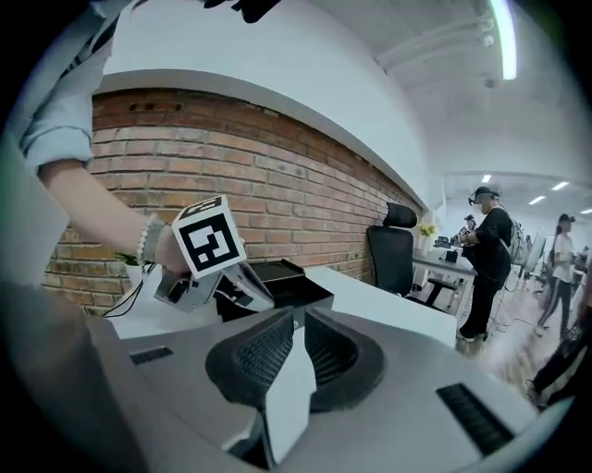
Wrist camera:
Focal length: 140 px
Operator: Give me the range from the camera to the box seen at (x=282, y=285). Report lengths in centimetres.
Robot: About 37.4 centimetres.
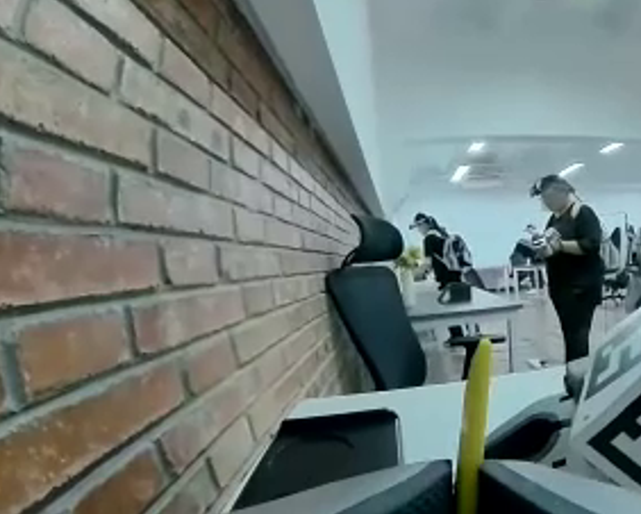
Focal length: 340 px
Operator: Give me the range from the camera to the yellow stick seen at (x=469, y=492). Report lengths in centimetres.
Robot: About 8.3 centimetres.
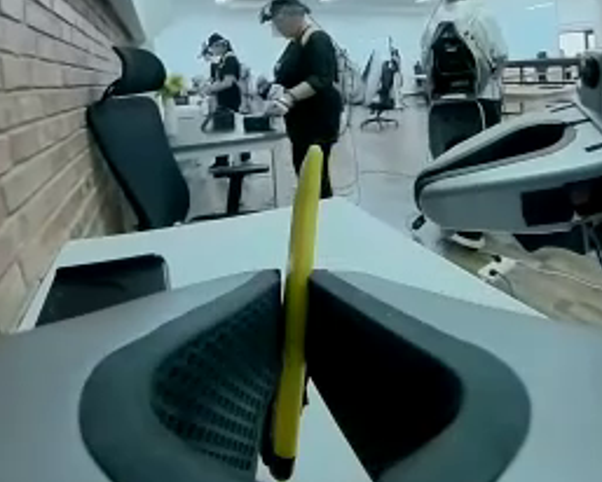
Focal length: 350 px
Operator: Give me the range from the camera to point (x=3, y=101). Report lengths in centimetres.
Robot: About 40.9 centimetres.
